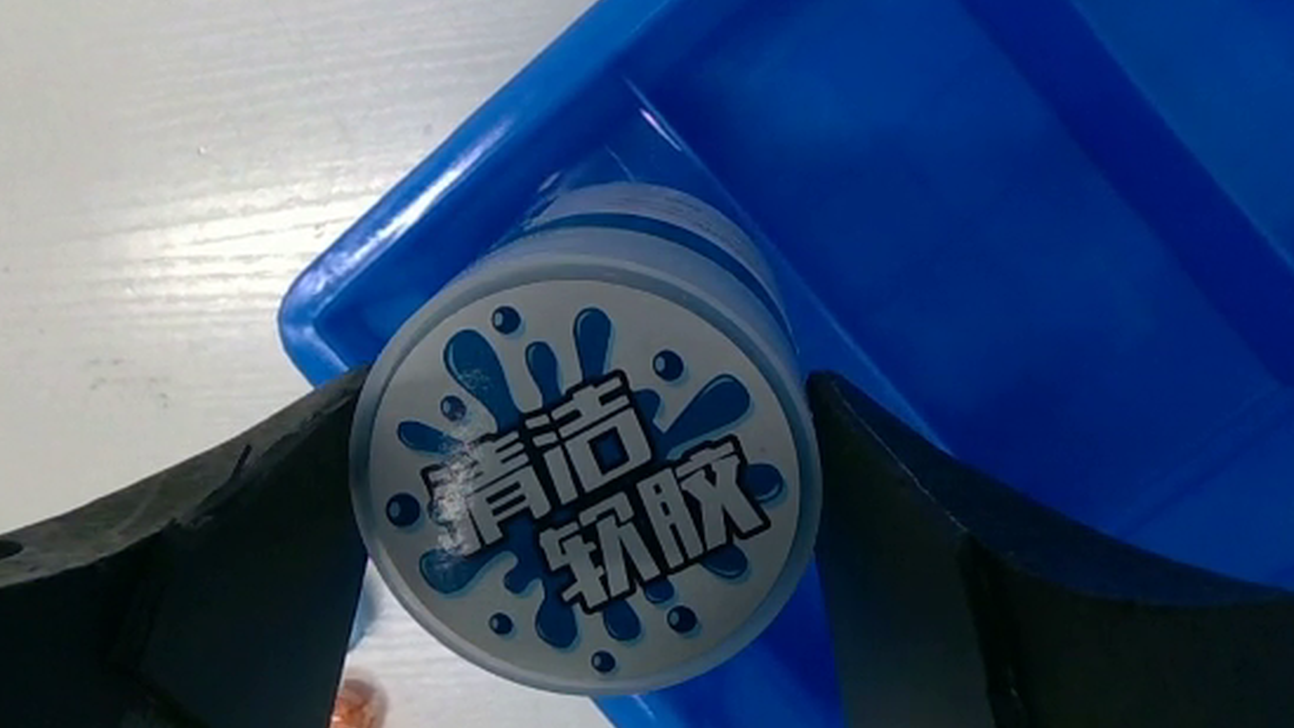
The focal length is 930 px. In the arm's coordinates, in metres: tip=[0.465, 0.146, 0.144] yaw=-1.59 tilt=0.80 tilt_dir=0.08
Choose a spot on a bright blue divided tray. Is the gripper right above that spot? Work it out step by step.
Bright blue divided tray: at (1002, 45)
Where the gripper would land: (592, 392)
Gap right in the picture ≈ 0.093 m
Gap up in the picture ≈ 0.072 m
Picture right, in the arm's axes = (cos(yaw), sin(yaw)) = (cos(-1.59), sin(-1.59)) = (-0.019, -1.000)
Picture up, in the arm's axes = (-sin(yaw), cos(yaw)) = (1.000, -0.019)
Move = gap right · picture right + gap up · picture up = 0.093 · (-0.019, -1.000) + 0.072 · (1.000, -0.019) = (0.070, -0.094) m
New position = tip + move = (0.465, 0.146) + (0.070, -0.094) = (0.535, 0.052) m
Distance to move = √(0.070² + (-0.094)²) = 0.117 m
Lined up (within 0.02 m)? 0.117 ≥ 0.02, so no
